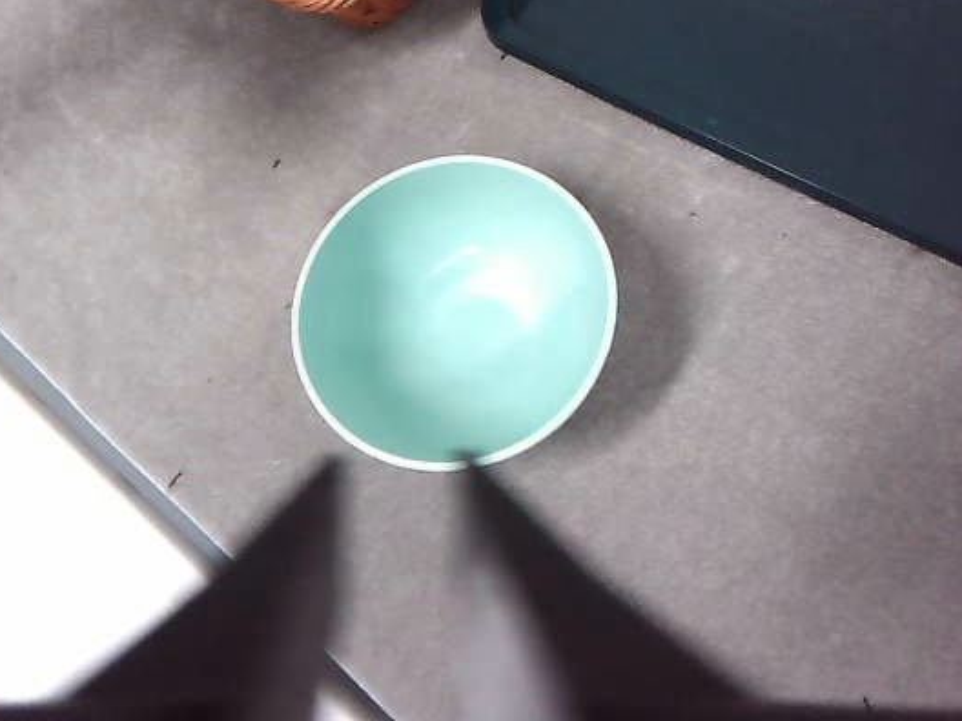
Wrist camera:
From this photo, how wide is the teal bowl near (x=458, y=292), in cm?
12.0cm
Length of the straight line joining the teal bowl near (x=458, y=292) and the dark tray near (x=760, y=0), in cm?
17.9cm
